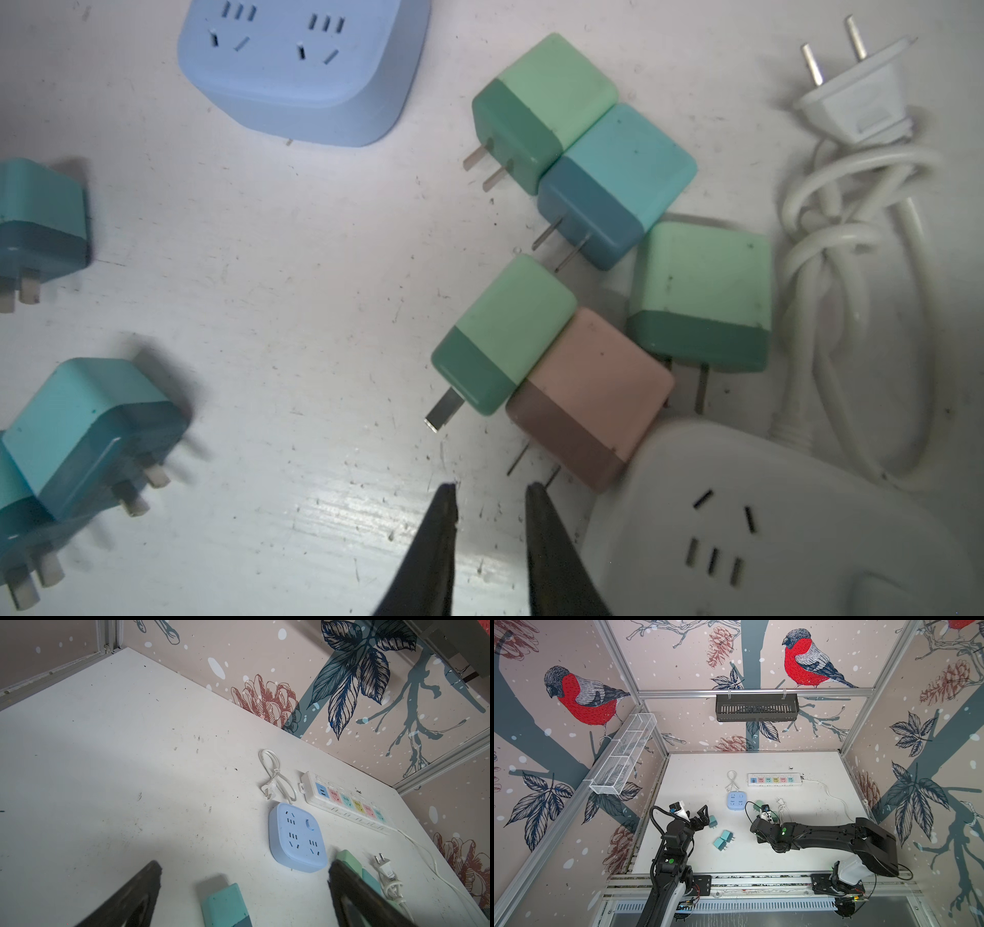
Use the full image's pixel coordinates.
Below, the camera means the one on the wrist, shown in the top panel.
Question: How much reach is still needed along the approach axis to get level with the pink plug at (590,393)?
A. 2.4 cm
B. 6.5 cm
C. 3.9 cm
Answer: A

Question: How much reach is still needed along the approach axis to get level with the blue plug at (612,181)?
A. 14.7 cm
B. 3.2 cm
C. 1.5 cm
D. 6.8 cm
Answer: D

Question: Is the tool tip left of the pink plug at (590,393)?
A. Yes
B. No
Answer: A

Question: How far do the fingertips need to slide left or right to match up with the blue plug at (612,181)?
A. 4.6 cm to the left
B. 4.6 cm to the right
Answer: B

